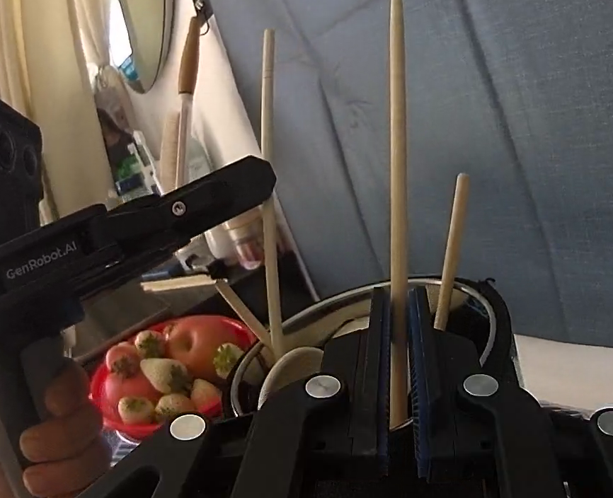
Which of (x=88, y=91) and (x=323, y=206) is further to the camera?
(x=88, y=91)

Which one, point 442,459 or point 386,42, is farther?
point 386,42

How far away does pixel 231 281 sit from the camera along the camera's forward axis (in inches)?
23.75

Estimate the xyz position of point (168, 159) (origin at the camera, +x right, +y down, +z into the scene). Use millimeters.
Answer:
(-186, -112, 550)

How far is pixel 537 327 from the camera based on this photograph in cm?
32.5

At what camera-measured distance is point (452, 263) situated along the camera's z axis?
165 mm

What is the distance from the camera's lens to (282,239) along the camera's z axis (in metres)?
0.623

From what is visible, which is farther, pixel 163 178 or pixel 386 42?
pixel 163 178

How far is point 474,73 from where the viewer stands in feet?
0.857

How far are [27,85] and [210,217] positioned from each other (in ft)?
3.574

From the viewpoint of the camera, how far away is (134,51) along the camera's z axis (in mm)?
968

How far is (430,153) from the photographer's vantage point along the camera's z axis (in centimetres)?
33.1

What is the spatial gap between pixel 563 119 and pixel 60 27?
48.56 inches

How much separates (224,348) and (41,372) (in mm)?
234

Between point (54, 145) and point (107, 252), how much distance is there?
1.060 meters

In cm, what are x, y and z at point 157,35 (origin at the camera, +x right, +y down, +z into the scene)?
(-30.6, -39.5, 73.9)

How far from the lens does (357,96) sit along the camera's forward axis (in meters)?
0.372

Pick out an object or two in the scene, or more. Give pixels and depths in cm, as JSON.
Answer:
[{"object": "red fruit basket", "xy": [108, 378], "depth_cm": 38.0}, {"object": "leaning stick", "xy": [451, 250], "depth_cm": 16.5}, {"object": "holder", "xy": [321, 310], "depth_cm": 19.8}]
